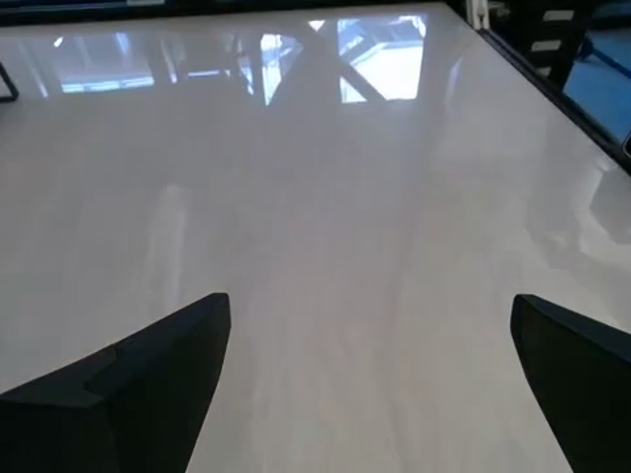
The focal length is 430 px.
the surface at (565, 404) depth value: 8.3 cm.
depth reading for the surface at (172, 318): 9.0 cm.
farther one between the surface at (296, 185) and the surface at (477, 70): The surface at (477, 70).
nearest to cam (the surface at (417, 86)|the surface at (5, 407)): The surface at (5, 407).
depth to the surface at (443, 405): 19.5 cm.
